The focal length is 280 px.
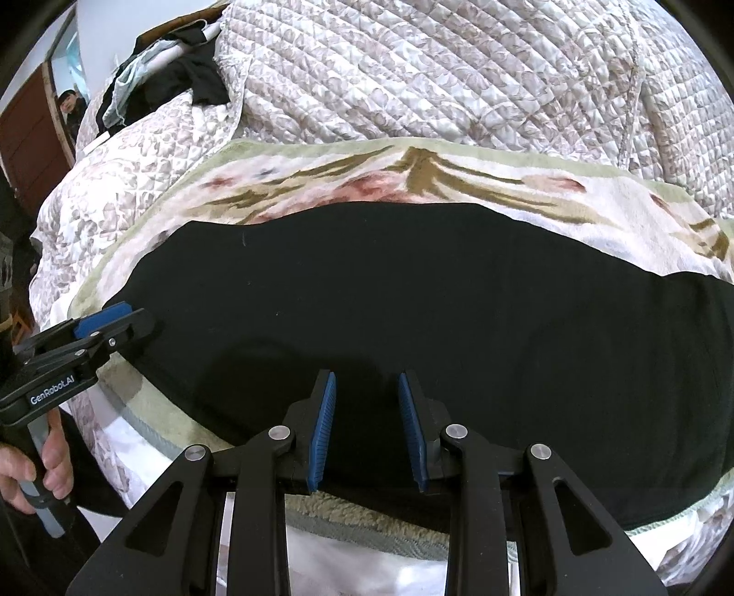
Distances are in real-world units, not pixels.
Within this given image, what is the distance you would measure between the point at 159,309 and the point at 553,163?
0.513 m

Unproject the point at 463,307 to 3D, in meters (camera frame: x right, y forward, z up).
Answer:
(0.056, 0.153, 0.000)

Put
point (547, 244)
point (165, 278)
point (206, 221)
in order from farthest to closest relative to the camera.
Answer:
point (206, 221)
point (165, 278)
point (547, 244)

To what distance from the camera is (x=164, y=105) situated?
340 mm

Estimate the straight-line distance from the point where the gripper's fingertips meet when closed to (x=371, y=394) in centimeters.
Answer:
0.5

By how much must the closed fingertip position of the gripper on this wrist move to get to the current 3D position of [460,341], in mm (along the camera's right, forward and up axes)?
(48, 11, 19)

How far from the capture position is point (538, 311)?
0.143 metres

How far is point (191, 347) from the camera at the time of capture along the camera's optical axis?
0.159 meters

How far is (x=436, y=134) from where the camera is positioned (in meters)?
0.406

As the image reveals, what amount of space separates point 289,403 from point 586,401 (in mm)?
153

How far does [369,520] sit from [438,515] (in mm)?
30

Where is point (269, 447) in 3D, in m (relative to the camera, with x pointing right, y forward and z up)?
(-0.027, 0.070, -0.040)

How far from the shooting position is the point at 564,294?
0.147m

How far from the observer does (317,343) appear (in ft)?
0.498

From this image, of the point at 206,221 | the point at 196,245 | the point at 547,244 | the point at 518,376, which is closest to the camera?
the point at 518,376

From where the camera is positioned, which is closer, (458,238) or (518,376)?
(518,376)

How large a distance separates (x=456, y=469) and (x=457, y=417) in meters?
0.054

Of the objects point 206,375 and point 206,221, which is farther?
point 206,221

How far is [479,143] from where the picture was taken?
1.292 feet

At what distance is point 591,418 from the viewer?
0.099 m

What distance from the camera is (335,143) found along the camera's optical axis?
1.431 feet

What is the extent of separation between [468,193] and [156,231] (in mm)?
393

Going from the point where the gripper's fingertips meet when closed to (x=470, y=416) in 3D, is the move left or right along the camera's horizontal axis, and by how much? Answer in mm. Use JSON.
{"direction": "right", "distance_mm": 47}

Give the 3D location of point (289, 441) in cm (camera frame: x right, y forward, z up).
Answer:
(-2.2, 7.3, -3.9)

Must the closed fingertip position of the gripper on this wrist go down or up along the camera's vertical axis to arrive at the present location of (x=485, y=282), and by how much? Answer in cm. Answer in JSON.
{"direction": "up", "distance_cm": 5.2}

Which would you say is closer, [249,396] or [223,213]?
[249,396]

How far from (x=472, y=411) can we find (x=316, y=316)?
100 mm
